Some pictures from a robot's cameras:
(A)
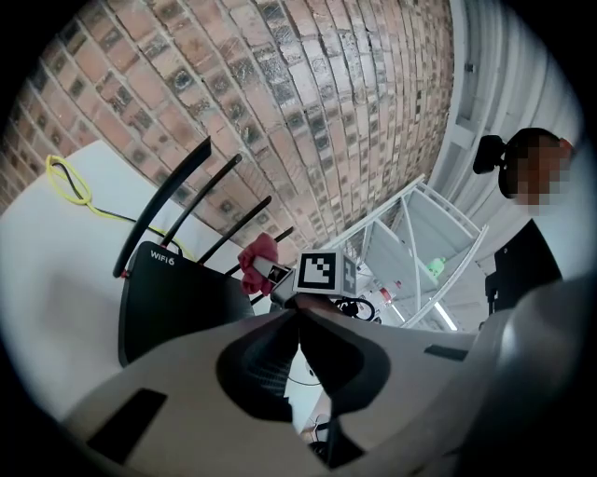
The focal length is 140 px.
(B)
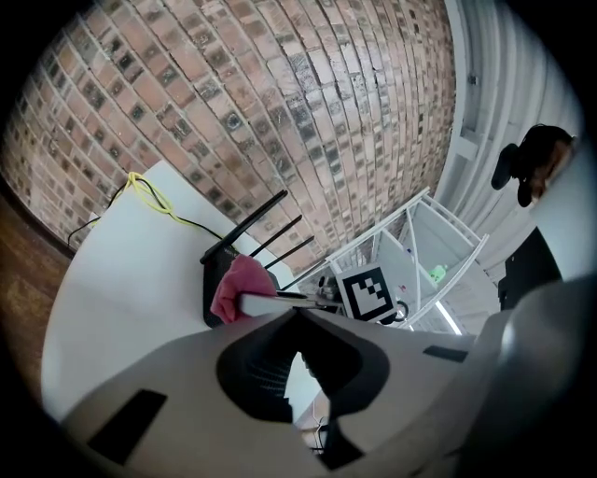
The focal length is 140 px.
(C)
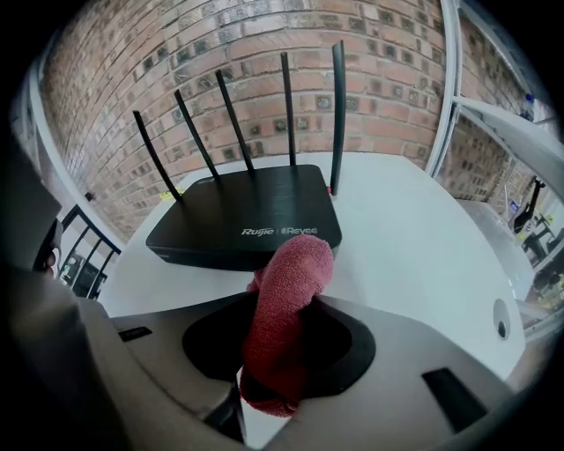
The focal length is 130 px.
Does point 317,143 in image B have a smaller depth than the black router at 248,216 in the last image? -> no
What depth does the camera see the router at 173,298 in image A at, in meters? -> about 0.148 metres
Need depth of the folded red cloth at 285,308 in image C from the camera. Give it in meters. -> about 0.071 metres
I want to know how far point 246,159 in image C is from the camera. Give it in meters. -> about 0.236 metres
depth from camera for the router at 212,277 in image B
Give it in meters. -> about 0.228 metres
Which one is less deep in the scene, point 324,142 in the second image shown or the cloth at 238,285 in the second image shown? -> the cloth at 238,285 in the second image shown
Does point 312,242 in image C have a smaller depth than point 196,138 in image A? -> yes
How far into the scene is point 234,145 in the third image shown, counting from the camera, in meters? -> about 0.395 metres
